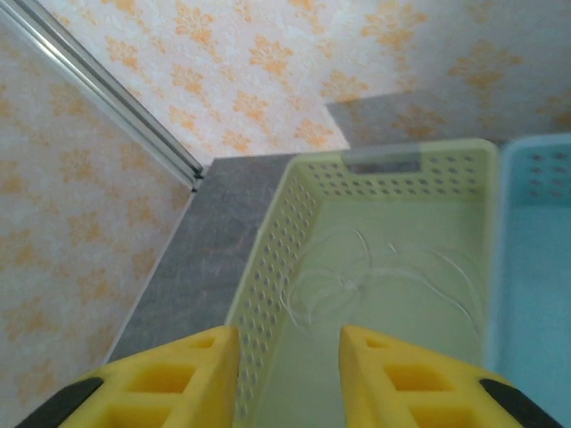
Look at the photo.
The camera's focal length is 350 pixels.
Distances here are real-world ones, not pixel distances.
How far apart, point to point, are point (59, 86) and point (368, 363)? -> 58.4 centimetres.
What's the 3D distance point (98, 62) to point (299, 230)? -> 38.8 centimetres.
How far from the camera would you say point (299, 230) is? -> 40.8 centimetres.
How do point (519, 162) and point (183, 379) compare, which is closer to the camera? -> Point (183, 379).
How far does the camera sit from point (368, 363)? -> 7.0 centimetres.
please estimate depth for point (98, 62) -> 50.4 centimetres.
